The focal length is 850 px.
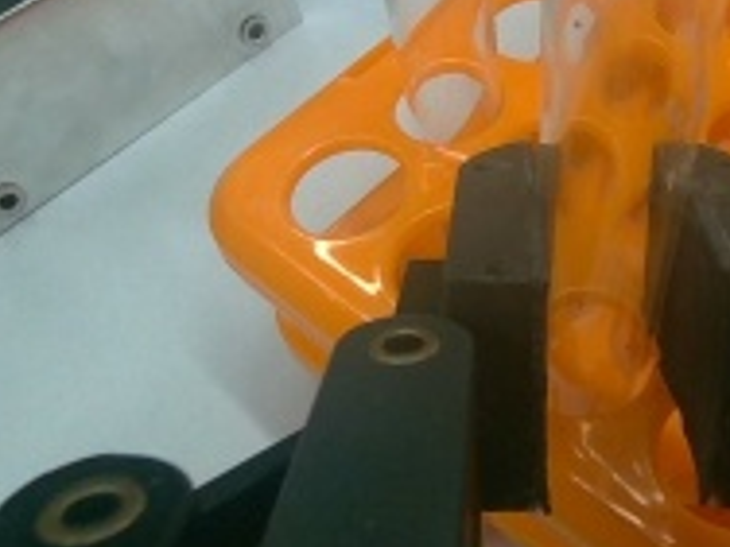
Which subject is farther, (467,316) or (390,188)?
(390,188)

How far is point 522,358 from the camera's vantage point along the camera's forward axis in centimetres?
7.9

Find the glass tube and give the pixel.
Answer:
(630,52)

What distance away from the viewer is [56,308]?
7.64 inches

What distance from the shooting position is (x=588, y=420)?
3.65 inches

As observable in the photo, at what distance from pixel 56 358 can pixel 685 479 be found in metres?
0.137

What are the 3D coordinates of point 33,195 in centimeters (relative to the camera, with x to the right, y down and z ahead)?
(-7.3, -1.8, 20.9)

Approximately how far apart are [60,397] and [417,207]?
0.308 feet

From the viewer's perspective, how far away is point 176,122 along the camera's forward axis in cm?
21.9

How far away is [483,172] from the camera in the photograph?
9.4cm

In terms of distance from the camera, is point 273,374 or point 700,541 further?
point 273,374

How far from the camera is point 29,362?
187 millimetres

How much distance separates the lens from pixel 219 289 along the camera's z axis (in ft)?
0.614

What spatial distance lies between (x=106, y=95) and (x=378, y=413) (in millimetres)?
159

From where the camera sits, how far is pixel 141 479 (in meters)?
0.068

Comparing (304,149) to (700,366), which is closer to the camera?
(700,366)

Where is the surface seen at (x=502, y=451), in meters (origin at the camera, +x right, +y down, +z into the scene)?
(0.014, 0.018, 0.083)

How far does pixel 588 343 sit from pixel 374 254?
0.131ft
